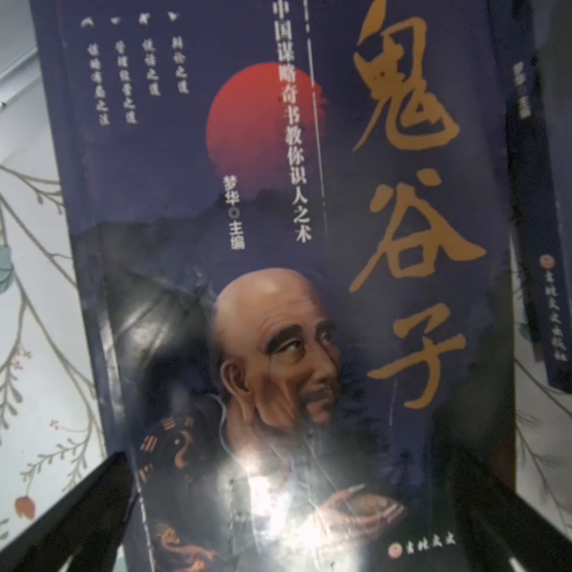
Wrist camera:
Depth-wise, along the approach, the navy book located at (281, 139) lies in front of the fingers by 46 millimetres.
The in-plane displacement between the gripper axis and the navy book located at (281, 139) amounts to 1 millimetre left and 81 millimetres up.
